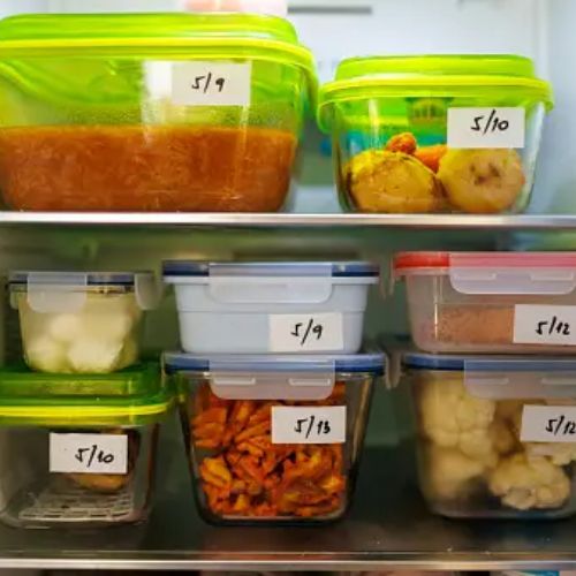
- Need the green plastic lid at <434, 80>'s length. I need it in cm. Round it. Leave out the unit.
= 16
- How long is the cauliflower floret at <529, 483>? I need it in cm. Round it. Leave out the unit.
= 6
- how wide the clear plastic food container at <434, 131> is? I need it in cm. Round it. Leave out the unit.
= 15
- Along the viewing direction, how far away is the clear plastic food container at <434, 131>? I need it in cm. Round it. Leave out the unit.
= 98
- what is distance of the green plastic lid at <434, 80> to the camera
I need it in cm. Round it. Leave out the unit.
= 97
